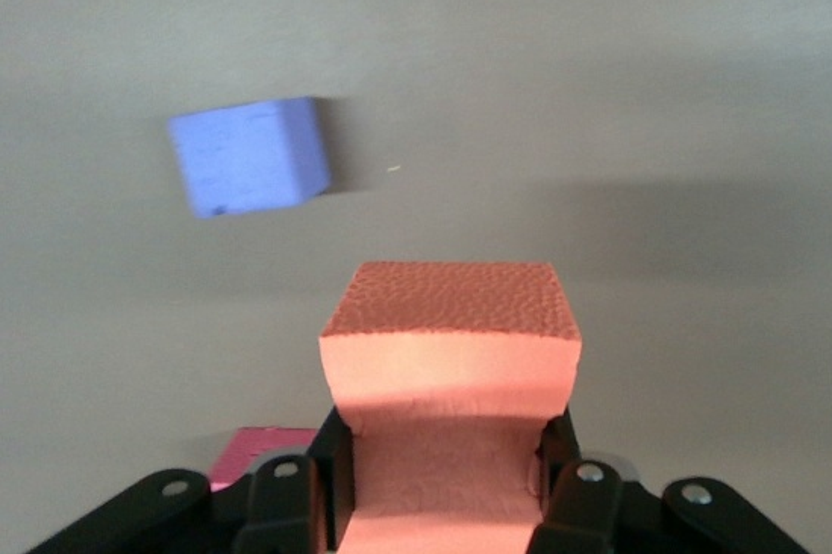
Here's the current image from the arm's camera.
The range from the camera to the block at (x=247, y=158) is 12.4 in.
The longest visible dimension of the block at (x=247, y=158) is 3.2 in.
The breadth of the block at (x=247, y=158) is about 2.2 in.
